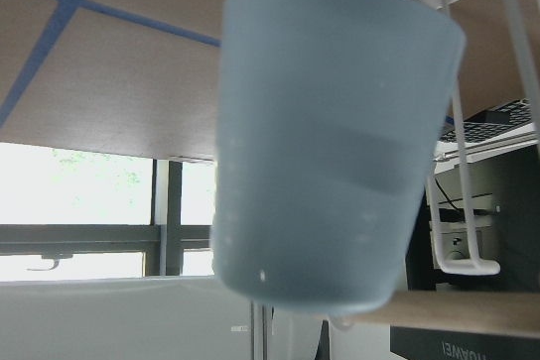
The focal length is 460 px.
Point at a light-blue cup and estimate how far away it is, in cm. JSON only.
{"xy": [338, 71], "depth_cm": 10.8}
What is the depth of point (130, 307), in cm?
177.7
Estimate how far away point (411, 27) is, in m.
0.109
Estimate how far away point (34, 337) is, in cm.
156.1
